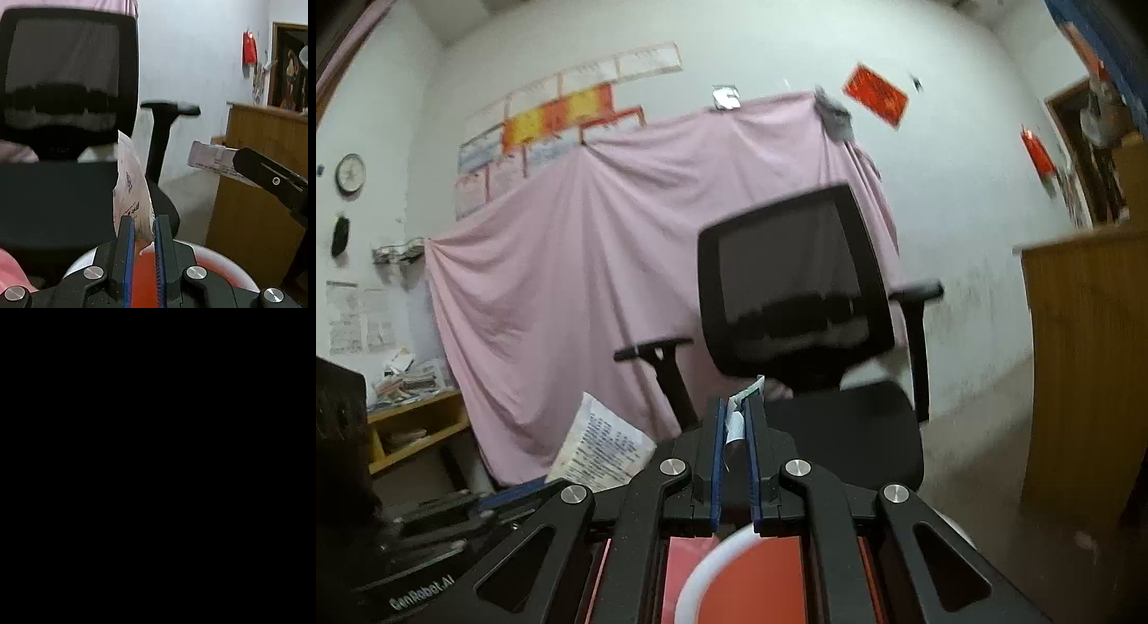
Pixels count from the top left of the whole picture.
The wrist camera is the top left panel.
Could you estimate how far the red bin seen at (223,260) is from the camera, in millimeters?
The depth of the red bin seen at (223,260) is 381 mm.

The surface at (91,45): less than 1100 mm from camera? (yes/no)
yes

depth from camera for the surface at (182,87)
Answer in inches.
The surface at (182,87) has a depth from the camera of 72 in.

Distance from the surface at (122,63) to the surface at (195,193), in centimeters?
From the surface at (195,193) to the surface at (122,63) it is 131 cm.

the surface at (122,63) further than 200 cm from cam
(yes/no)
no

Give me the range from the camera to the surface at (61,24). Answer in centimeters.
From the viewpoint of this photo, the surface at (61,24) is 68 cm away.

